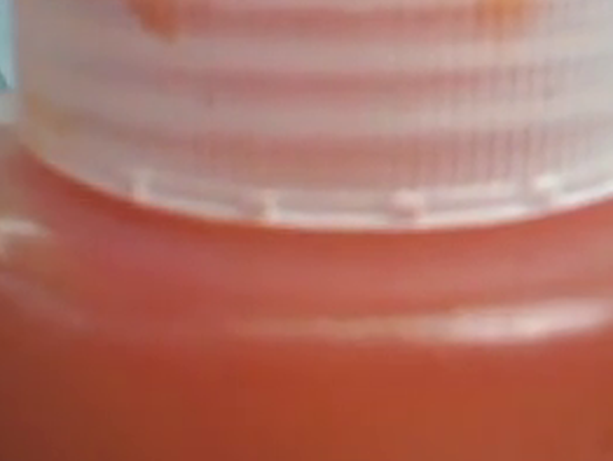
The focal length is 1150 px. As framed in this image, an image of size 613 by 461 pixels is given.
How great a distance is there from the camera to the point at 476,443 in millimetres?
71

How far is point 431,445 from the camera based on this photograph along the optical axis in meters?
0.071

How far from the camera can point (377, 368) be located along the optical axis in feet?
0.230

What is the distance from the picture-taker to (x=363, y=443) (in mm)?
70

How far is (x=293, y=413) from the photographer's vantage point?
0.070 m
